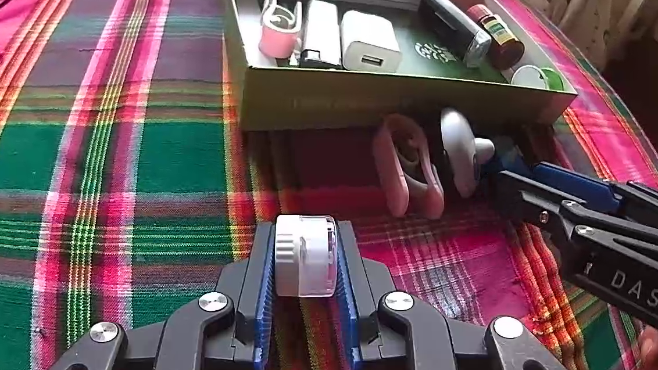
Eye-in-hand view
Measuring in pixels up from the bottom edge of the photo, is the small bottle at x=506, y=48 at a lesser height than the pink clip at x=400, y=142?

no

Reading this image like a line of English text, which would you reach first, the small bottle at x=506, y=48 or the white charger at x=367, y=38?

the white charger

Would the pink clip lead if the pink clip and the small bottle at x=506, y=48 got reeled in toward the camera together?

yes

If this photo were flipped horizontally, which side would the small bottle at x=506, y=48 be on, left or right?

left

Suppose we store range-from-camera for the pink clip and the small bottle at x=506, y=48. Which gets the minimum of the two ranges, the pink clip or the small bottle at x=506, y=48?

the pink clip

